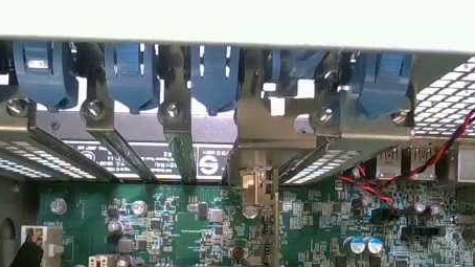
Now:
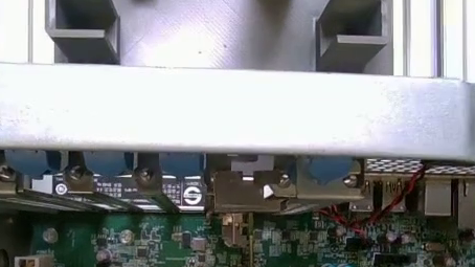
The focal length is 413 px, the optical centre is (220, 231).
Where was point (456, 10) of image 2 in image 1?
out of view
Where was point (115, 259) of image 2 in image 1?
[127, 231]
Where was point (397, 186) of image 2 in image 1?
[426, 153]
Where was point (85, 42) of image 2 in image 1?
hidden
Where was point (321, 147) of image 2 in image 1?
[396, 41]
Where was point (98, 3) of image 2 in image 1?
out of view
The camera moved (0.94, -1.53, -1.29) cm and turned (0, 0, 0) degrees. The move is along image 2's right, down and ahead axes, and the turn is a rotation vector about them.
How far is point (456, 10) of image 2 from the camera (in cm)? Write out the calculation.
In image 1: out of view, so can't triangulate
Depth ≈ 26.6 cm
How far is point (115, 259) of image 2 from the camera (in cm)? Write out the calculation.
In image 1: (127, 231)
Lens distortion: small
Corrected for the turn = (127, 231) rotated by (0, 0, 0) degrees = (127, 231)
Shift in y = 231 − 259 = -28 px
Pixels from centre = 231 − 231 = 0 px
Depth = (focal length × move down − pixels from centre × move ahead) ÷ shift = (413 × (-1.53) − 0 × (-1.29)) ÷ (-28) = (-631.89 − 0) ÷ (-28) = -631.89 ÷ (-28) = 22.6 cm
